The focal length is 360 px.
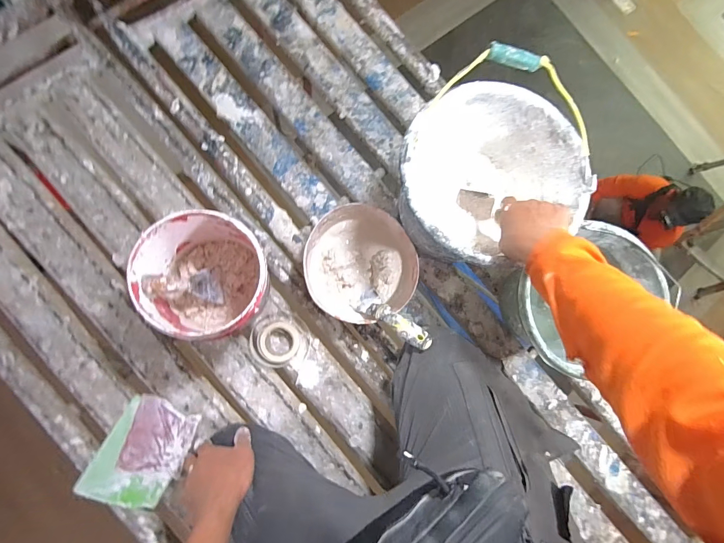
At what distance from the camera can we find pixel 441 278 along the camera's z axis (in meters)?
0.72

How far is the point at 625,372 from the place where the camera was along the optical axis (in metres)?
0.32

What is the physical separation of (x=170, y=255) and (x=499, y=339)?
24.39 inches

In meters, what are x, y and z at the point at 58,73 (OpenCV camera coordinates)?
(-0.569, -0.371, 0.681)

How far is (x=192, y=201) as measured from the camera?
2.305 feet

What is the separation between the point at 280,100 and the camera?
0.73 meters

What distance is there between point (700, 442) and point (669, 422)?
2.0cm

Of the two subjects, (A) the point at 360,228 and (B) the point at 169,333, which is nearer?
(B) the point at 169,333

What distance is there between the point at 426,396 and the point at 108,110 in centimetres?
77.1

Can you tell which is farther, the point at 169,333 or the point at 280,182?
the point at 280,182

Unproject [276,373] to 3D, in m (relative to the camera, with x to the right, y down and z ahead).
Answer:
(-0.159, 0.189, 0.675)

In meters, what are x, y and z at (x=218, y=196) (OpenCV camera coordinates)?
(-0.275, -0.143, 0.696)

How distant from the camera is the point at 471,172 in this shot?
2.275 feet

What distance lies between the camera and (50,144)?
0.67 m

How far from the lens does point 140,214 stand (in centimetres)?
68.2

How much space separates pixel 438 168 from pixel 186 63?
54.2 centimetres

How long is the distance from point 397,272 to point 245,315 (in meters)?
0.30

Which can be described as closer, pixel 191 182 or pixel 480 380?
pixel 480 380

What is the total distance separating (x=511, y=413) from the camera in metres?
0.50

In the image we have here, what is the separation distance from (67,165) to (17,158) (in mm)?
90

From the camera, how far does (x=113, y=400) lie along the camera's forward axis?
0.63 m

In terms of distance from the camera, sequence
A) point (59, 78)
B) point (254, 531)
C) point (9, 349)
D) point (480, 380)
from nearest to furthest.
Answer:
1. point (254, 531)
2. point (480, 380)
3. point (9, 349)
4. point (59, 78)

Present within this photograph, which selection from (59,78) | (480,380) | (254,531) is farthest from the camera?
(59,78)
